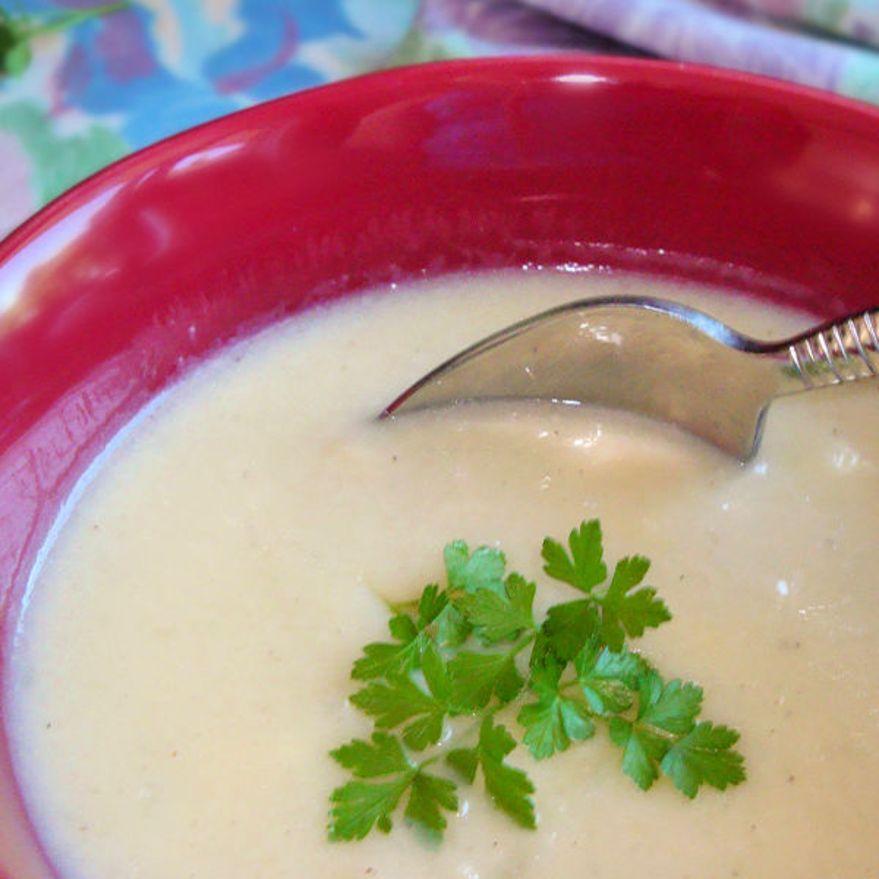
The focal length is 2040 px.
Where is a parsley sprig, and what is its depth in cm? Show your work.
Position in the image: (519, 687)
Opposite edges: (331, 752), (695, 684)
Size in the image = sqrt((695 - 331)^2 + (752 - 684)^2) = 370 px
Actual size: about 5.5 cm
Depth = focal length * actual size / size in the image = 2040 * 5.5 / 370 = 30.3 cm
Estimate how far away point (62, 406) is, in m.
0.335
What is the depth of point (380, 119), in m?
0.350
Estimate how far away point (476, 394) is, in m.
0.353
